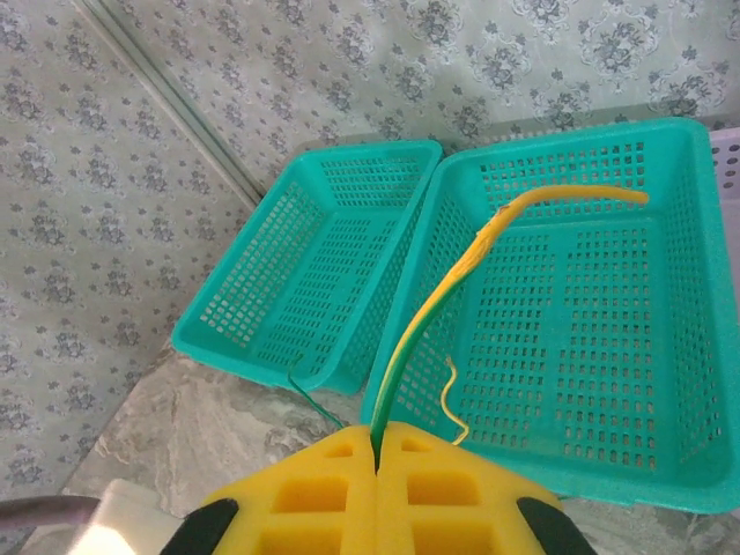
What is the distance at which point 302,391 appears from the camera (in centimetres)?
42.0

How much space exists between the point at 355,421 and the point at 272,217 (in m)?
0.321

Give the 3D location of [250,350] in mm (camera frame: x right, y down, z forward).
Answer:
(-168, 101, 624)

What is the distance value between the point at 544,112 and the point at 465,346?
0.285 m

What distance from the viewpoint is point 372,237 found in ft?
2.184

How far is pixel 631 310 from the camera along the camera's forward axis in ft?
1.422

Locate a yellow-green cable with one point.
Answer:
(463,264)

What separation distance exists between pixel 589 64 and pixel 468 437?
0.393 meters

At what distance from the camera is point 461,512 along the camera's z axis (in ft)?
0.198

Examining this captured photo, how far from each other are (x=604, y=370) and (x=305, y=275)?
0.419m

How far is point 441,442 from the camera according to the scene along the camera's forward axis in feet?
0.270

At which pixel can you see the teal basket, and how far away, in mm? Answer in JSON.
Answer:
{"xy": [555, 138], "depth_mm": 476}

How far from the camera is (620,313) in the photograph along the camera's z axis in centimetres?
43.7

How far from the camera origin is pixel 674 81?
0.436 meters

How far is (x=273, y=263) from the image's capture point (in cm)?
66.2

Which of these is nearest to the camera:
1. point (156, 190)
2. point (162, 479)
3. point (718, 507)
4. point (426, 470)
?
point (426, 470)

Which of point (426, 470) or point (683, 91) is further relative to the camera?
point (683, 91)

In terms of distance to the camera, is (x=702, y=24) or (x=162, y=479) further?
(x=162, y=479)

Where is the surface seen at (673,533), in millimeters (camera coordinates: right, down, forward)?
(221, 187, 327)
